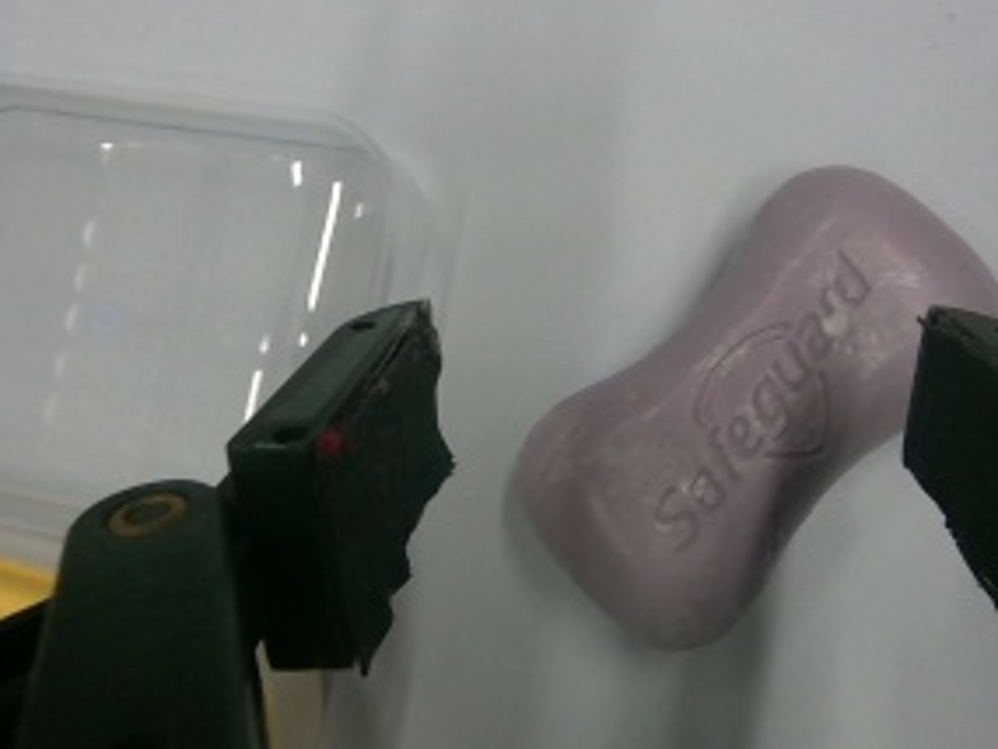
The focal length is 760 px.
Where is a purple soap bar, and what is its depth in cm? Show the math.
Location: (681, 463)
Edge pixels: (577, 580), (936, 222)
Apparent size = sqrt((936 - 577)^2 + (580 - 222)^2) = 507 px
Physical size: about 8.9 cm
Depth = focal length * physical size / apparent size = 760 * 8.9 / 507 = 13.3 cm
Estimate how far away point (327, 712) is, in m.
0.161
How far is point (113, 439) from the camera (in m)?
0.175
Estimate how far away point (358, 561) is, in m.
0.075
